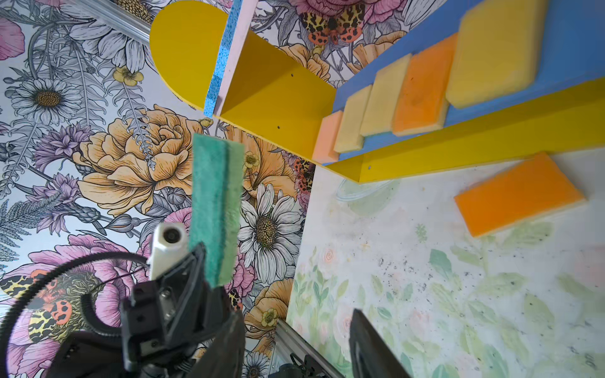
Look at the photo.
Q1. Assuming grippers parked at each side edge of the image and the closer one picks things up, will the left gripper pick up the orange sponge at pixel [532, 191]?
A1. no

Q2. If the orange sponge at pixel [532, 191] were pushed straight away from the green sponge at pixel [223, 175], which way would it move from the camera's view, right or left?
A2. right

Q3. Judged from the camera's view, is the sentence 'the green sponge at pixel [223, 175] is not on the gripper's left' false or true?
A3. false

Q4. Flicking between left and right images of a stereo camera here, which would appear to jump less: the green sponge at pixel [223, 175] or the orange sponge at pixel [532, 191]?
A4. the orange sponge

